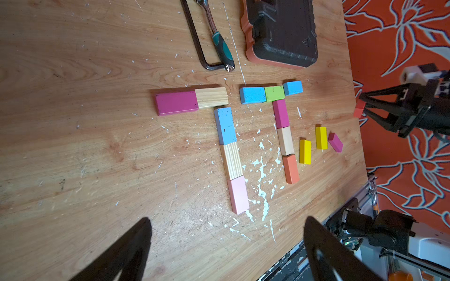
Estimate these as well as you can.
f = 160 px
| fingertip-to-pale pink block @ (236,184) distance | 193 mm |
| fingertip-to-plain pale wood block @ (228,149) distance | 187 mm |
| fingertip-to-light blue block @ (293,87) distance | 373 mm |
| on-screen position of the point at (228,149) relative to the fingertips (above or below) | above |
